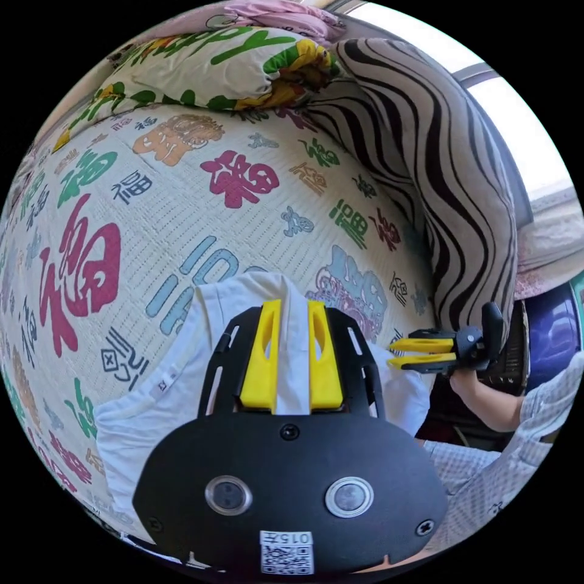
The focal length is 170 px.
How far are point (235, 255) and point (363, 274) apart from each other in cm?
21.6

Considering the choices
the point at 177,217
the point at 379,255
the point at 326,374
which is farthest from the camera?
the point at 379,255

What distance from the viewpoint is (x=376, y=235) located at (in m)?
0.336

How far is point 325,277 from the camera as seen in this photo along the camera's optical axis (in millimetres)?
250

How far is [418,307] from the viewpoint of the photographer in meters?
0.373

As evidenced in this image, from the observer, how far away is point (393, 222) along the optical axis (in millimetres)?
387

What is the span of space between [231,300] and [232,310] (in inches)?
0.46

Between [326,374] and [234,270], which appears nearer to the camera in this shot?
[326,374]

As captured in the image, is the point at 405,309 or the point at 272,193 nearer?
the point at 272,193

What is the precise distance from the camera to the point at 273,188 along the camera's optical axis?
238mm

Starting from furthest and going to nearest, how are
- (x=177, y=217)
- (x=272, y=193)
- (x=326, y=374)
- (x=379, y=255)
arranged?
(x=379, y=255) > (x=272, y=193) > (x=177, y=217) > (x=326, y=374)

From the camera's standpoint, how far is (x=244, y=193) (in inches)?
8.46

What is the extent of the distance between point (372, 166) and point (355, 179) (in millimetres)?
76

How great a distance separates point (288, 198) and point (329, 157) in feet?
0.691

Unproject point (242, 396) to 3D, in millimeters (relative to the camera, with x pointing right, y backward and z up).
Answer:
(-21, -61, -40)

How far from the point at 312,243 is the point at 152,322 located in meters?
0.235

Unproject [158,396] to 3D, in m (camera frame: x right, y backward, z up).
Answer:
(-0.149, -0.133, -0.107)

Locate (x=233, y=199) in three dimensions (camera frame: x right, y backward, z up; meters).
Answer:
(-0.085, -0.207, 0.139)

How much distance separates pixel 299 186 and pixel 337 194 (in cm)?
8.9

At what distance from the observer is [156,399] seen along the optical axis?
0.131 metres

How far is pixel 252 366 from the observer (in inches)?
2.92

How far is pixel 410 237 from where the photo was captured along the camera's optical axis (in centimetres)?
41.9
